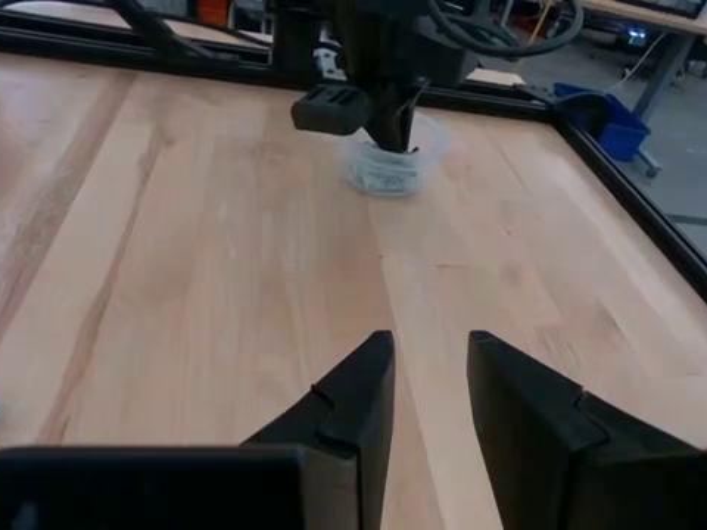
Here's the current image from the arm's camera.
[INFO] est. distance the spot at (x=405, y=224) to the spot at (x=607, y=50) (centimetres): 452.5
[INFO] the spot at (x=529, y=187) distance from the spot at (x=31, y=437) (centimetres): 47.7
[INFO] straight-line distance the spot at (x=451, y=103) to the spot at (x=520, y=267) (centimetres): 30.9
[INFO] camera range to the spot at (x=607, y=50) (centimetres): 396.7
